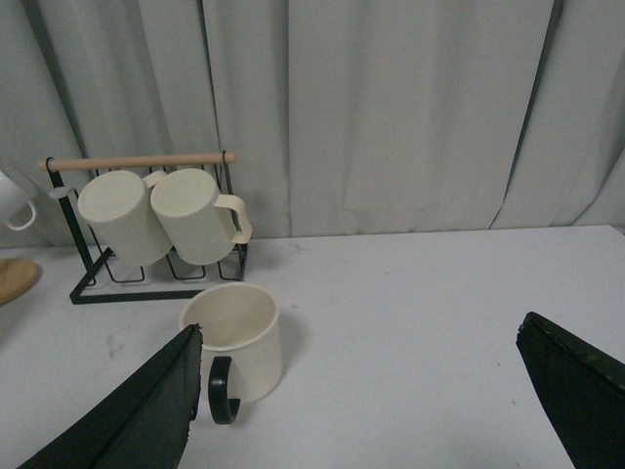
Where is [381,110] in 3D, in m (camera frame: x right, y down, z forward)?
(0.093, -0.174, 0.527)

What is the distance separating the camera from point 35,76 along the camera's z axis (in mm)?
485

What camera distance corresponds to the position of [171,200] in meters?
0.43

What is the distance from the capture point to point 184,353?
0.09 metres

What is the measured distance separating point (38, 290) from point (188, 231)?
28.7cm

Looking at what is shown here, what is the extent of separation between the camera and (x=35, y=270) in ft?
1.89

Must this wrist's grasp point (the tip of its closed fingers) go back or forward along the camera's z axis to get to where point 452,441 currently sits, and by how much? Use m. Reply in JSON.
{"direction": "forward", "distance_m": 0.244}

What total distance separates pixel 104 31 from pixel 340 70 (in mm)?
284

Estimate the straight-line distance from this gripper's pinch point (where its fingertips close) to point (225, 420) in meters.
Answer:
0.27

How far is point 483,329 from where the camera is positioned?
0.47m

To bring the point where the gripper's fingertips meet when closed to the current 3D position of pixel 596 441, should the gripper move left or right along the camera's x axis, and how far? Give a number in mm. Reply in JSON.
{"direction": "right", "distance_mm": 48}

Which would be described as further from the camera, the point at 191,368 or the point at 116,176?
the point at 116,176

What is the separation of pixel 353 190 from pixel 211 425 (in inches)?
15.03

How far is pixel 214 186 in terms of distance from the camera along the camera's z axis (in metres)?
0.45

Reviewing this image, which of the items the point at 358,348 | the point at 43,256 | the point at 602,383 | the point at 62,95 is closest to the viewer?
the point at 602,383

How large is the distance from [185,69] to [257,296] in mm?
296

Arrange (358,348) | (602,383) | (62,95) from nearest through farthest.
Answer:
(602,383), (358,348), (62,95)

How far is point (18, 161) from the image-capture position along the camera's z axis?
54.7 centimetres

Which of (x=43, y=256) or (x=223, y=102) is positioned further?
(x=43, y=256)

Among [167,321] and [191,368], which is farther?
[167,321]

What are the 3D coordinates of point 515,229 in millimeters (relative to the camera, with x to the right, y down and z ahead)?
(351, -18, 672)

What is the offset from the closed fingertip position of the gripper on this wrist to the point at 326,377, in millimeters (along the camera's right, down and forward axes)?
(6, 123, 308)

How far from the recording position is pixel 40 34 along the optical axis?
1.559ft

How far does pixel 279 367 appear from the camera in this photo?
39.6 centimetres

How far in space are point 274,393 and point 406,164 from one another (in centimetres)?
37.1

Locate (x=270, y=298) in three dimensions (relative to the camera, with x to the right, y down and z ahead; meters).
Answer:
(-0.044, 0.060, 0.396)

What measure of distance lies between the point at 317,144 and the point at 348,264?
0.601ft
